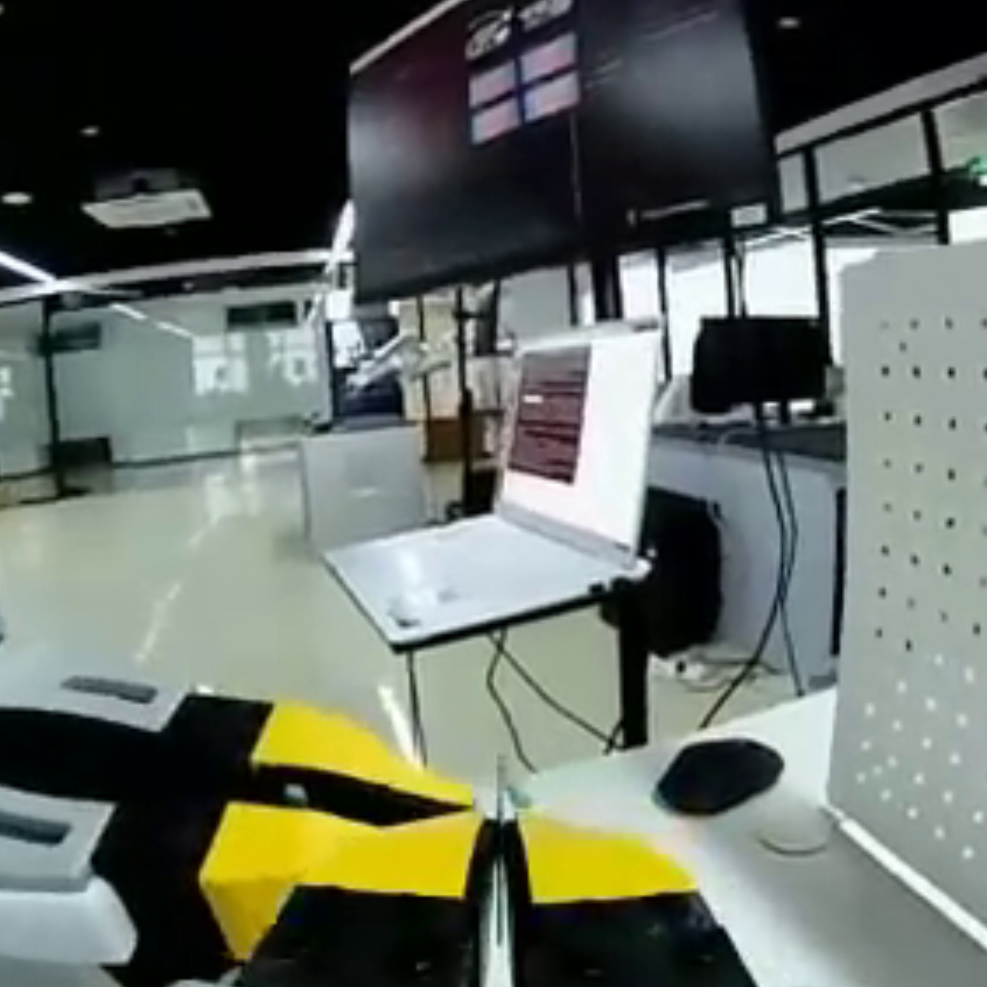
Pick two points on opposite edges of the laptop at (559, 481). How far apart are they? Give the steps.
Real span: about 34.5 cm
Edge pixels: (404, 646), (659, 377)
Apparent span = sqrt((659 - 404)^2 + (646 - 377)^2) = 371 px
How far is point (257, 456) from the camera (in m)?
5.391
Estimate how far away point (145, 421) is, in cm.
535.2
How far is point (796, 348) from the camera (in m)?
2.803
